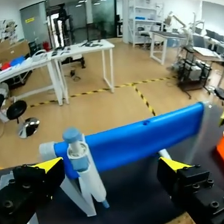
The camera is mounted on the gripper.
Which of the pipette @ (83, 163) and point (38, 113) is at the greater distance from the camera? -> point (38, 113)
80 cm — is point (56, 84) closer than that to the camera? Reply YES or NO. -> NO
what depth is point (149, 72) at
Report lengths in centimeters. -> around 247.7 cm
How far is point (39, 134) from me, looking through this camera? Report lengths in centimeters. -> around 145.3 cm
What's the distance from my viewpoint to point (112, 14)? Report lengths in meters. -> around 4.392 m
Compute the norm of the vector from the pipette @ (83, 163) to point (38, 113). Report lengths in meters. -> around 1.945 m
